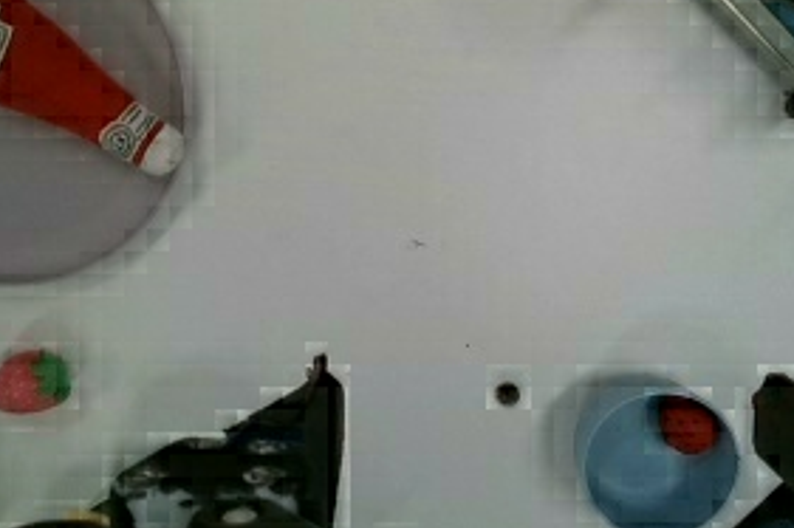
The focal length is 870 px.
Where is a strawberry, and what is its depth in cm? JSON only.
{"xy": [29, 382], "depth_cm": 55.0}
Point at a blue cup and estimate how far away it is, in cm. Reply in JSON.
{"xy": [648, 470], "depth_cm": 58.5}
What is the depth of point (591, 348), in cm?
59.2
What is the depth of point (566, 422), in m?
0.588
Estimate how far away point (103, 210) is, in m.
0.554
